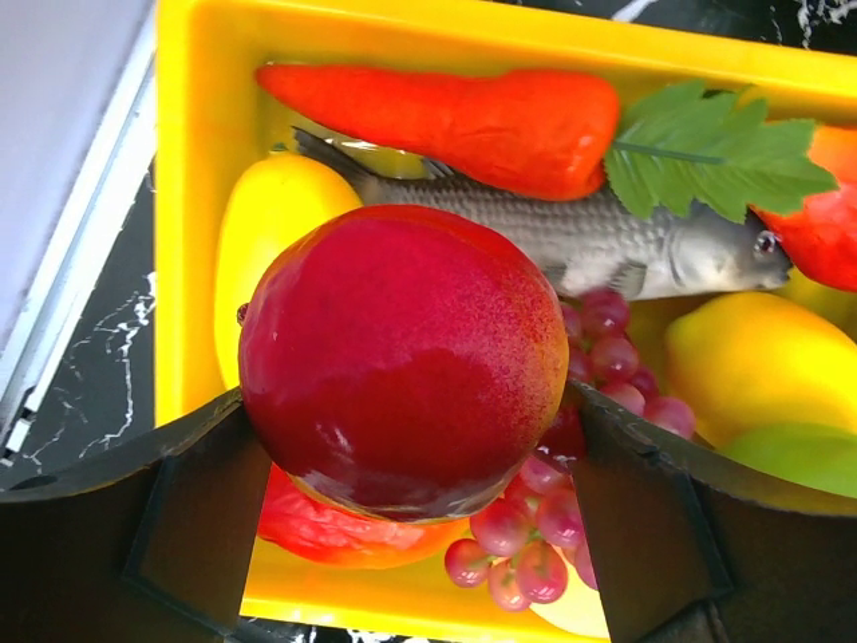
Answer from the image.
**Which edge of the green apple, right or left as the camera sees it, should a person grab to hold it at the end nearest the gripper?**
left

**A hand reaching in from which edge of the photo is more likely to knock the leaf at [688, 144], right or left?**
right

**If the picture were flipped upside down, would the green apple be below the leaf?**
no

